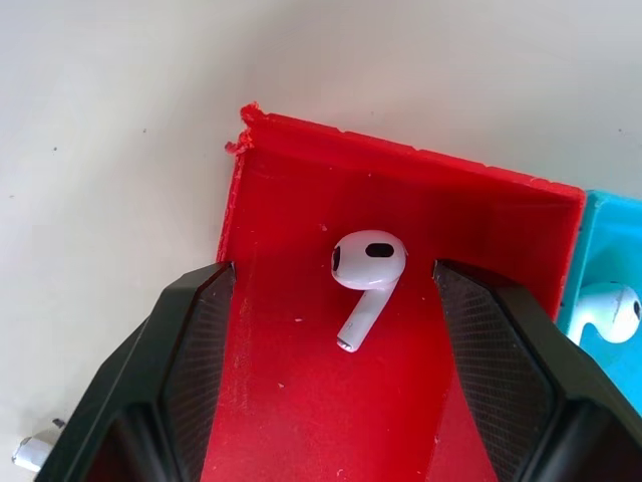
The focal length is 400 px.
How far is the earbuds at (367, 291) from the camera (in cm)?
10.5
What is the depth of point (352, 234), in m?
0.105
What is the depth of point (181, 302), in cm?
7.3
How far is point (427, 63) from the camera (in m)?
0.105
